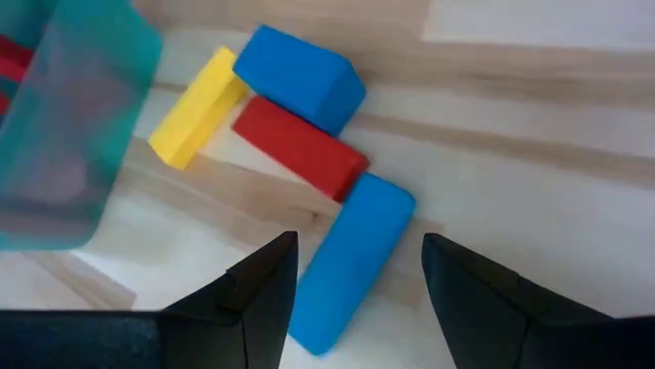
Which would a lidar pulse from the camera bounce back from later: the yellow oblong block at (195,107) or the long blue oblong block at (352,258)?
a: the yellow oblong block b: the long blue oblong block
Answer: a
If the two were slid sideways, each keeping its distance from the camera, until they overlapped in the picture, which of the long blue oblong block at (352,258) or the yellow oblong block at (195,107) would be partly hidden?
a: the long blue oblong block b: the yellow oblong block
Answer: b
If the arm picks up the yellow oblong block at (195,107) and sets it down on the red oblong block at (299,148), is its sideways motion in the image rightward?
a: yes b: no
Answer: a
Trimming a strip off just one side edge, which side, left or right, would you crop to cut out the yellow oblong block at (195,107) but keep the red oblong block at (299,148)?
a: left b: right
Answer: a
